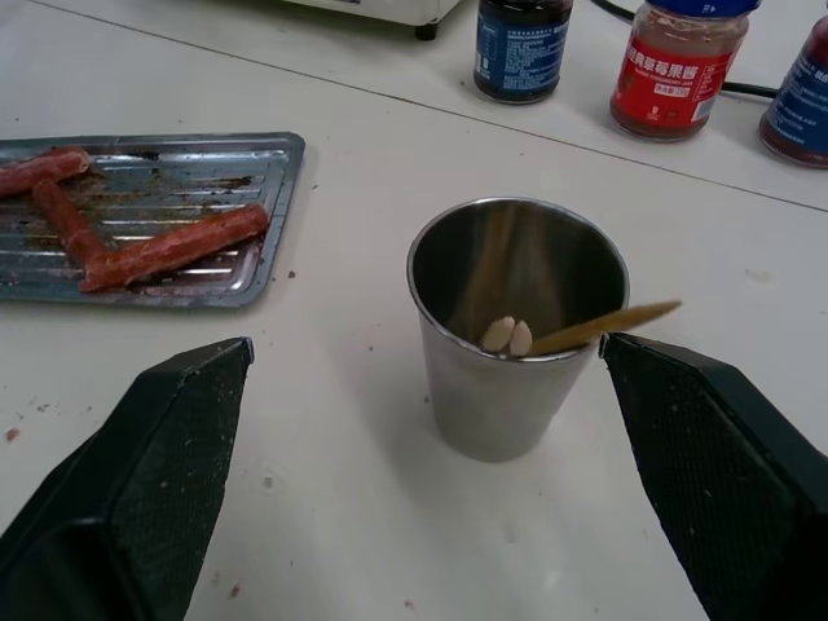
From the camera's view, which side of the metal cup should I push, left or right, to slide it toward the sausage? -> Right
Of the two upright gridlines in a rule-of-thirds overlay, which one, left or right, is more distant from the sausage? -> Right
